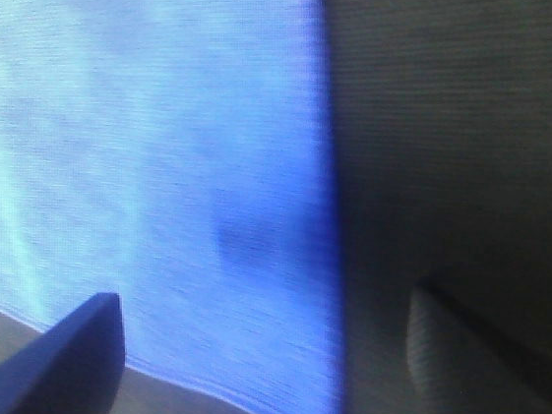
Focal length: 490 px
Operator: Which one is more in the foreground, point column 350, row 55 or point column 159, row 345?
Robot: Point column 350, row 55
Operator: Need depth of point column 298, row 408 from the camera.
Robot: 14.9 cm
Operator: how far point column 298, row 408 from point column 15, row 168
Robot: 12.4 cm
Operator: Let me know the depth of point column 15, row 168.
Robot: 17.1 cm
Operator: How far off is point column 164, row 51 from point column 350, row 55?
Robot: 5.0 cm
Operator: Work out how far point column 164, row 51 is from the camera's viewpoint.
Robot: 12.6 cm
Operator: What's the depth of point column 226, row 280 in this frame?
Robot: 14.5 cm
